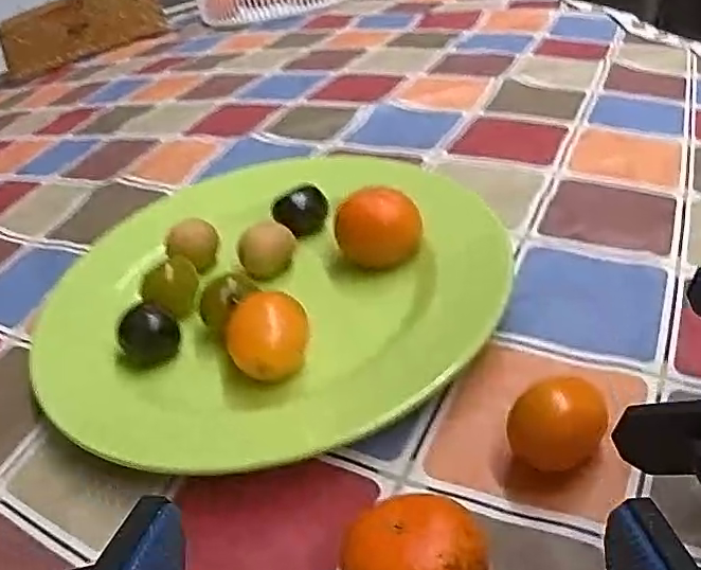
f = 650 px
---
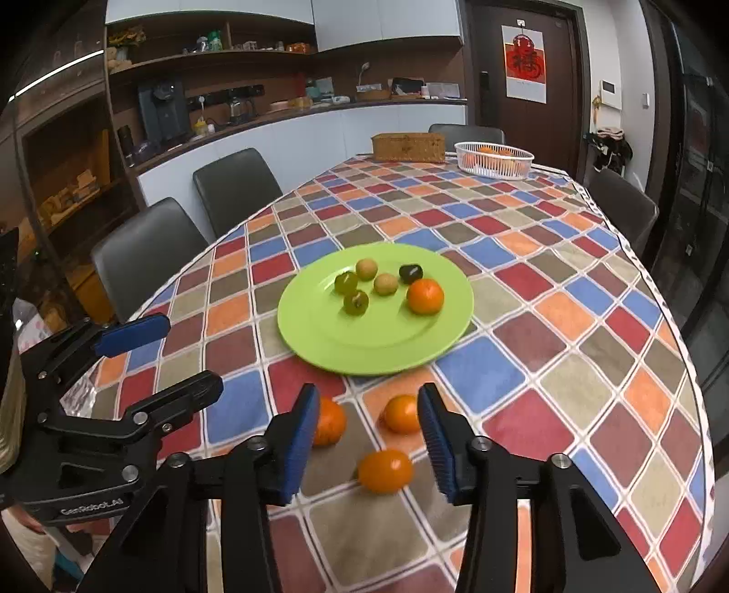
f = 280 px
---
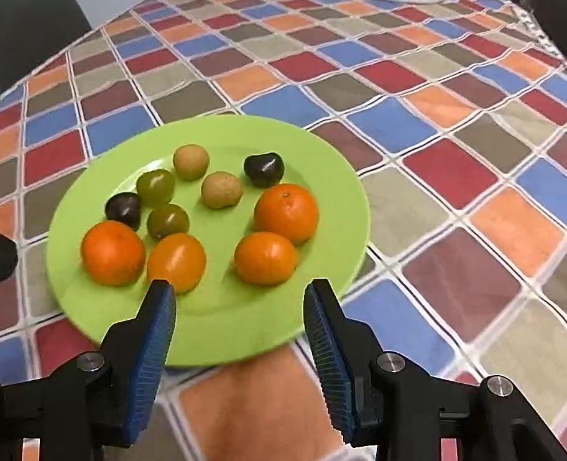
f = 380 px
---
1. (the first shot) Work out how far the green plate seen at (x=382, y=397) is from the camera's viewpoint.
roughly 22 cm
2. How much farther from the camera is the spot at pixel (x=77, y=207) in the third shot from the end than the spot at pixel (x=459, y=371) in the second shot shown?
19 cm
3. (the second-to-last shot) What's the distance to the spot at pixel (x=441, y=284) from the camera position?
roughly 32 cm
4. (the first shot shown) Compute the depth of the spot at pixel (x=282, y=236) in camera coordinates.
roughly 31 cm
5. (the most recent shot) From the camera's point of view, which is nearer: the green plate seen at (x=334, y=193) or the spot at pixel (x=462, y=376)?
the spot at pixel (x=462, y=376)
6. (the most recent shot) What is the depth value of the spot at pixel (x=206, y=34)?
roughly 52 cm
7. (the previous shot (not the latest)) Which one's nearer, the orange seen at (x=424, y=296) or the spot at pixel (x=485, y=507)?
the spot at pixel (x=485, y=507)
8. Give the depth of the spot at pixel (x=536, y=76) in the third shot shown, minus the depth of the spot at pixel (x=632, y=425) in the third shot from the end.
29 cm
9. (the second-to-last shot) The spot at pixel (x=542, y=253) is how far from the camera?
roughly 38 cm
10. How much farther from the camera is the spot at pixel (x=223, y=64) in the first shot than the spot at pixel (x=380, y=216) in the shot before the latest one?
15 cm
